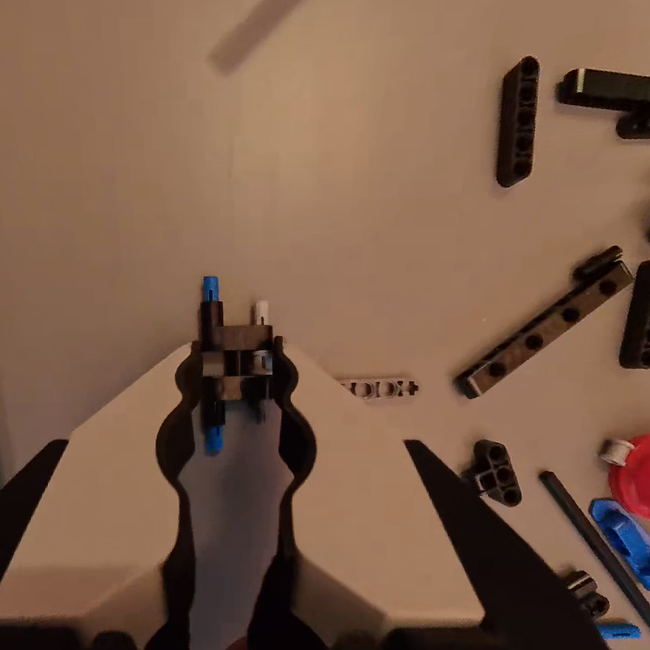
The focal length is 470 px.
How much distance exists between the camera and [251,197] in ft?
0.53

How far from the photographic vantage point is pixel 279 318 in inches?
6.31

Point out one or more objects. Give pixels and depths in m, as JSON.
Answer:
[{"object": "white pin", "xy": [262, 312], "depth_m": 0.155}]

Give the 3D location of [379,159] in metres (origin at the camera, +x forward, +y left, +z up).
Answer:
(0.175, -0.015, 0.054)

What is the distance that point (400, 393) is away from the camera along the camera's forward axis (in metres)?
0.17

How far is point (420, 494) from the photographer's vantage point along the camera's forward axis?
8.3 cm

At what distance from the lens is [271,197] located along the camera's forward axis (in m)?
0.16

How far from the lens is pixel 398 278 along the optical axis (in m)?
0.17

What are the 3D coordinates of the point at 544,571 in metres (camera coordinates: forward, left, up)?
(0.072, -0.031, -0.037)

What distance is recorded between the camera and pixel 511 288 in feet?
0.60

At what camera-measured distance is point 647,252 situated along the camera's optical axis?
0.656ft

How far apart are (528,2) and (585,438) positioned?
0.15 metres
